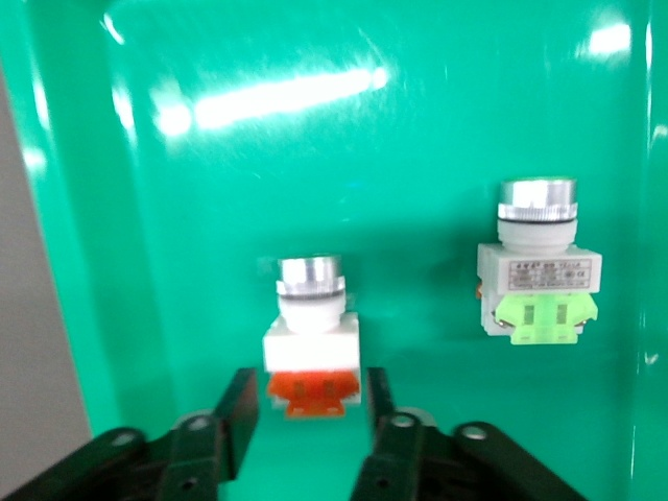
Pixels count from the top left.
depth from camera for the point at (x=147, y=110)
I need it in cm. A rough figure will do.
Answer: ~17 cm
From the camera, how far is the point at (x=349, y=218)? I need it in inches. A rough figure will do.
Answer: ~7 in
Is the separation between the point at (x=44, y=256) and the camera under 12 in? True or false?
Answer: true
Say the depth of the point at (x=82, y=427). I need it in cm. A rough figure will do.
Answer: ~21 cm
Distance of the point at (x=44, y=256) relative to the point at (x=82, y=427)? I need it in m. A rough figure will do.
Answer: ~0.09 m
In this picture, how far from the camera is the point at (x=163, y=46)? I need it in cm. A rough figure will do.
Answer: ~17 cm
